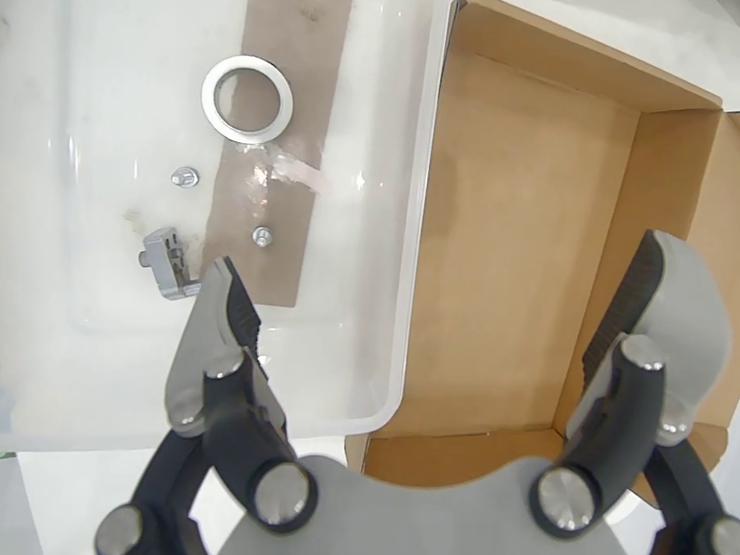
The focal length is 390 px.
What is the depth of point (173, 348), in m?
0.249
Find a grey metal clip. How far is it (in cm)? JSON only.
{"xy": [166, 259], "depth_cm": 21.7}
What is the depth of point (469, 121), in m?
0.277
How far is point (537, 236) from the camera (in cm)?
32.0
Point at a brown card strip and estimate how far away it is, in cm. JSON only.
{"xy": [285, 148], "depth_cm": 24.7}
